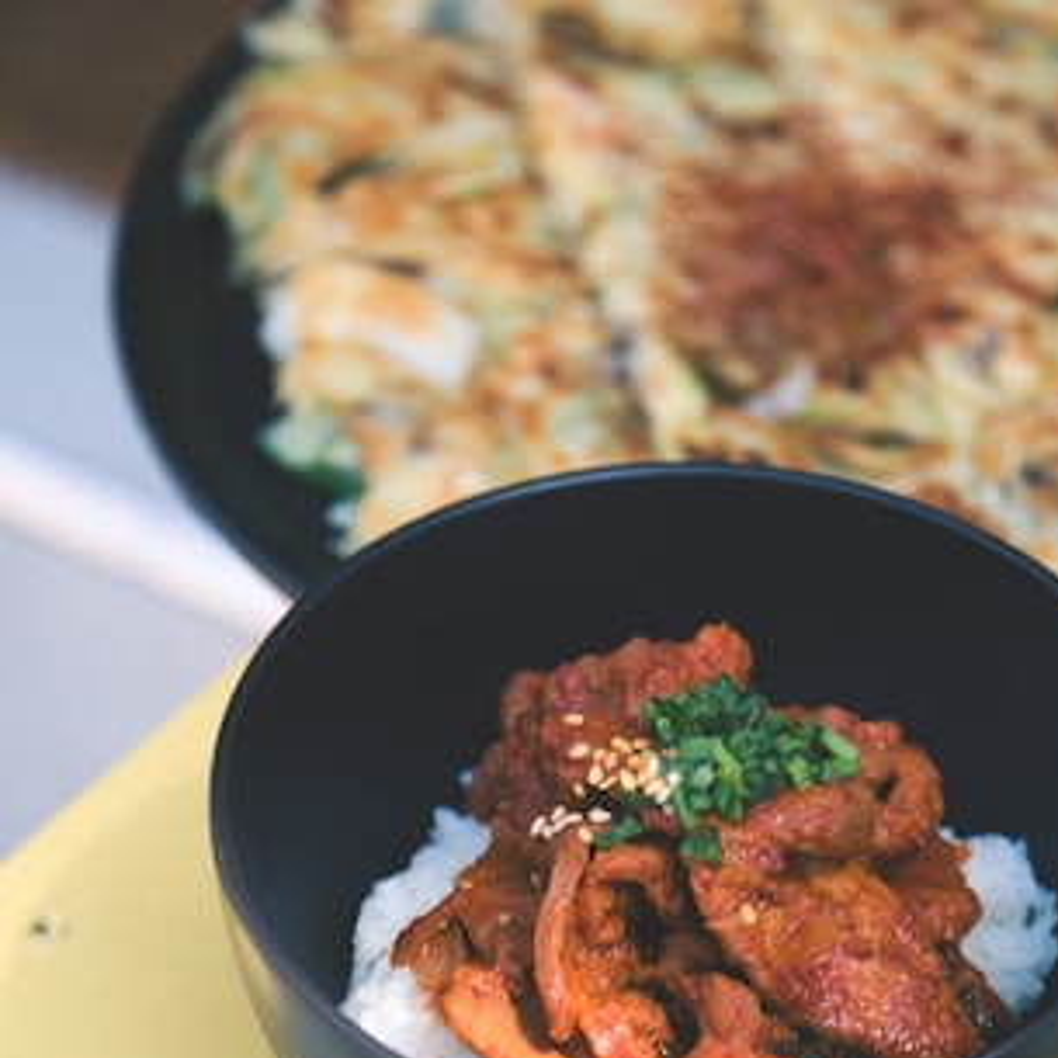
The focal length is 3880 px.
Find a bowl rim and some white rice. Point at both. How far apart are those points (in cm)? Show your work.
Bowl rim: pixel (667, 470), depth ≈ 63.0 cm
White rice: pixel (463, 837), depth ≈ 63.1 cm
Difference in the image plane ≈ 6.8 cm
Depth difference = 63.1 − 63.0 = 0.1 cm
Straight-line distance = √(difference in the image plane² + depth difference²) = √(6.8² + 0.1²) = 6.8 cm
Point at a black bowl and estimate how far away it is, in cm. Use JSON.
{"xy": [816, 640], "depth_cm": 64.6}
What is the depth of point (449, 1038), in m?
0.582
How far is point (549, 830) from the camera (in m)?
0.584
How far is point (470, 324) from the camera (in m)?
0.808
